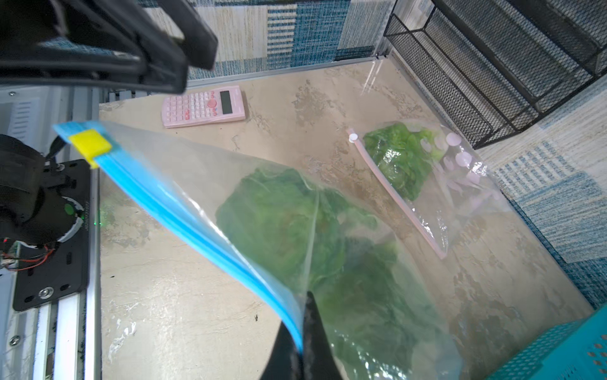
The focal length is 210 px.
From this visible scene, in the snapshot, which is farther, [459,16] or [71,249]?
[459,16]

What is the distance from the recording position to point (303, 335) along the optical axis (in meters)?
0.074

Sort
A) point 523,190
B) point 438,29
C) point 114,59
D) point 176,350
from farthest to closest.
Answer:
point 438,29 > point 523,190 > point 176,350 > point 114,59

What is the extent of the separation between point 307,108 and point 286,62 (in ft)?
0.660

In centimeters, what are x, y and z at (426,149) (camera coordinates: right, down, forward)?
(21.4, -6.1, 36.3)

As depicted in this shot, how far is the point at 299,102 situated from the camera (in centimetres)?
48.9

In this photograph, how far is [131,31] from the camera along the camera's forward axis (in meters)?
0.079

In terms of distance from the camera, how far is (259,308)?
0.987ft

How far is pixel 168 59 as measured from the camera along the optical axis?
85 millimetres

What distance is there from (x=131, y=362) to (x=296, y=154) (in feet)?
1.199

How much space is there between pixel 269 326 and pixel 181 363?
0.367 ft

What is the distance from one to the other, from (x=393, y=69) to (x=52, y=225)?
757 millimetres

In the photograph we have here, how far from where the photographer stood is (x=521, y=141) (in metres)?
0.428

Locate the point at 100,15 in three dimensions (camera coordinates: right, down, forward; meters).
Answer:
(-0.071, -0.057, 0.075)

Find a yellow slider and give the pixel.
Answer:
(89, 145)

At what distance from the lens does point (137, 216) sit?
1.089 feet

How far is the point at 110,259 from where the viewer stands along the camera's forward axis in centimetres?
30.2

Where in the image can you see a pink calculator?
(203, 107)

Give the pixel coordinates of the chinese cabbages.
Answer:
(288, 223)

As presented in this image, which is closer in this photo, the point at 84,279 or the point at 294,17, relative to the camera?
the point at 84,279
